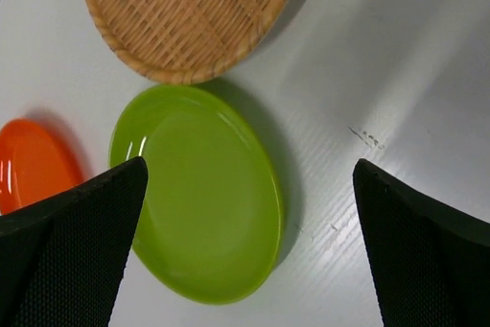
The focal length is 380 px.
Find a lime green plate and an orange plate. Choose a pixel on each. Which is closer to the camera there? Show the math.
Lime green plate: pixel (209, 230), depth ~ 25.6 cm
Orange plate: pixel (35, 163), depth ~ 36.4 cm
Compare the depths: 25.6 < 36.4
Closer to the camera: lime green plate
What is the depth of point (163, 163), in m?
0.267
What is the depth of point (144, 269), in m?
0.309
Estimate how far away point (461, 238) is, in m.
0.074
